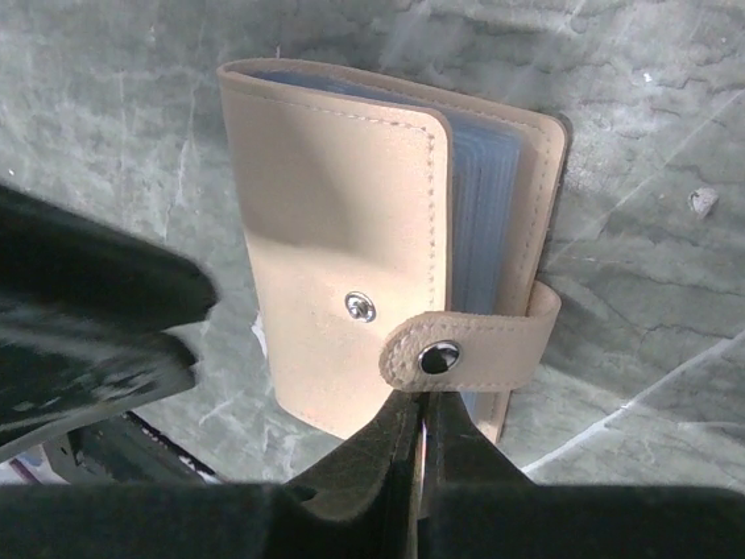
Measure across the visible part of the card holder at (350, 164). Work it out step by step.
Physical size ≈ 7.7 cm
Edge pixels: (248, 247), (539, 252)
Size in pixels = √((539 - 248)² + (252 - 247)²) = 291 px
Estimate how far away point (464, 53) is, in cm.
13.0
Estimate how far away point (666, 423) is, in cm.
14.9
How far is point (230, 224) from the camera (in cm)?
19.7
